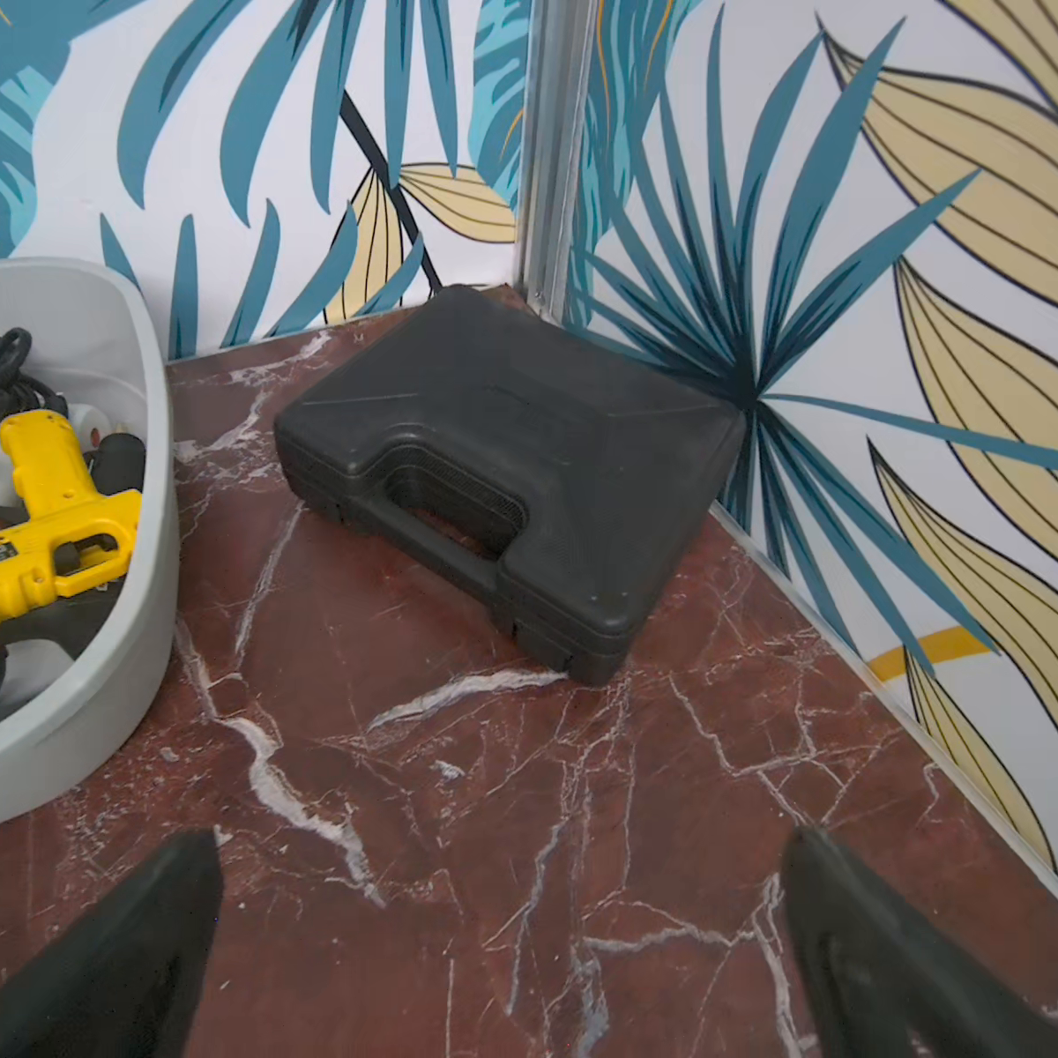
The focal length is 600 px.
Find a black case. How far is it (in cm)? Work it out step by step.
Pixel: (484, 420)
Endpoints: (343, 365), (679, 559)
Size in pixels = √((679 − 343)² + (559 − 365)²) = 388 px
Physical size ≈ 22.6 cm
Depth = focal length × physical size ÷ size in pixels = 600 × 22.6 ÷ 388 = 34.9 cm
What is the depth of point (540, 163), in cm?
50.9
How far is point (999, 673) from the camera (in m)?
0.315
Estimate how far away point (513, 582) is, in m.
0.290
